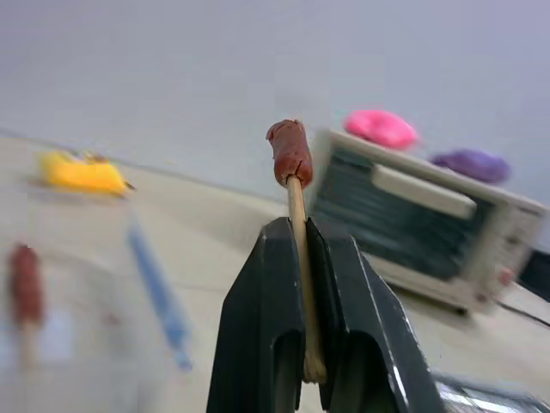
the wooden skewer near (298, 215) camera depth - 98 mm
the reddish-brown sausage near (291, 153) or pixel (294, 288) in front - pixel (294, 288)
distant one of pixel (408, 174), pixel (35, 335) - pixel (408, 174)
